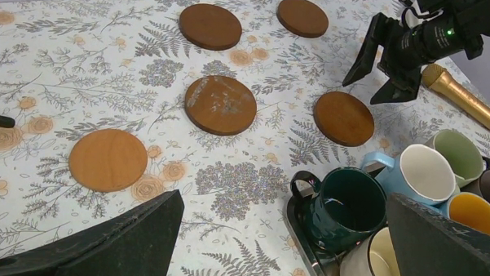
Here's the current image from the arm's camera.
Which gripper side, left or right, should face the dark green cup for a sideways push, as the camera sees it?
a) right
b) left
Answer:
a) right
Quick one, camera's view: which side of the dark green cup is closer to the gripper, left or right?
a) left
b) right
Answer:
a) left
